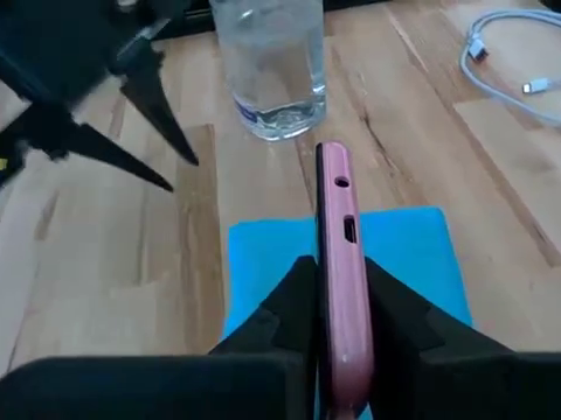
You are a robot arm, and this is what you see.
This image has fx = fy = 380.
Estimate, in the real 3D scene, the distance from the surface at (307, 40) to the cloth at (411, 253). In mm, please. Number only.

178

how far is it the surface at (433, 333) to the phone at (338, 235)
In mm, please. Number only.

31

the surface at (166, 224) further than 500 mm from cam
True or false?

False

Of the two, the phone at (338, 235) and the cloth at (411, 253), which is closest to the camera?

phone

